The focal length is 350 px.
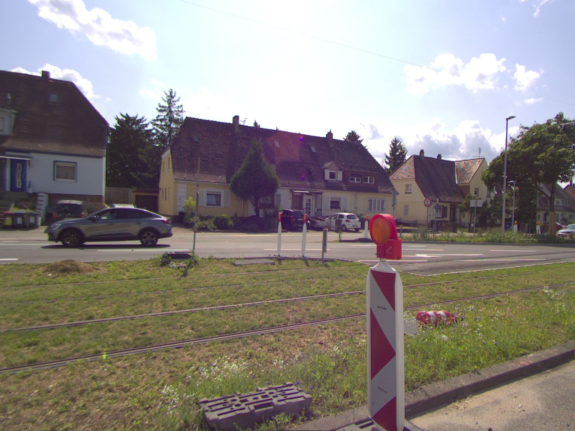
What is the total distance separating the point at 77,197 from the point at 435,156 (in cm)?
4339

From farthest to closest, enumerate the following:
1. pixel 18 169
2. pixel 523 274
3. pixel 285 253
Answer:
pixel 18 169 > pixel 285 253 > pixel 523 274

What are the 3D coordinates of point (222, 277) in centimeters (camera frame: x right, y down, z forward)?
(-159, 145, 878)

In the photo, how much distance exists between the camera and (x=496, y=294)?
7620 mm

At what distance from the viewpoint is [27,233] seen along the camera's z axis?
18101 mm

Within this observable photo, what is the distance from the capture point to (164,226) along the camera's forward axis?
15.3 metres

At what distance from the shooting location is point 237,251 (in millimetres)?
12924

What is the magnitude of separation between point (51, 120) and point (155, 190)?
1402 centimetres

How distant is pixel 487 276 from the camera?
9809 millimetres

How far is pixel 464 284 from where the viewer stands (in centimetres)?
846

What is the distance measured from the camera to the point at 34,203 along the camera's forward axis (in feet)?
72.7

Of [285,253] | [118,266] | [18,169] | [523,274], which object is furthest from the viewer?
[18,169]

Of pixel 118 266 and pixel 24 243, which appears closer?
pixel 118 266

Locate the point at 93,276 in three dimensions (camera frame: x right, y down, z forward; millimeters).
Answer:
(-4484, 1361, 8418)

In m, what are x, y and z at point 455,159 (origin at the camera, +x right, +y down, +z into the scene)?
(24.62, -7.85, 50.71)

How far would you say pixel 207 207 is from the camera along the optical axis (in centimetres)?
3008

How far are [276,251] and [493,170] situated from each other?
27407 mm

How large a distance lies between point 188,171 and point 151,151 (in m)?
16.9

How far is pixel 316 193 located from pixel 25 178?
2271cm

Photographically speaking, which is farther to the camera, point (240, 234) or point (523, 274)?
point (240, 234)

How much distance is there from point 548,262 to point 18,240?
20.9m

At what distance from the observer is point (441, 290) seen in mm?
7783

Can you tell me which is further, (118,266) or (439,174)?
(439,174)
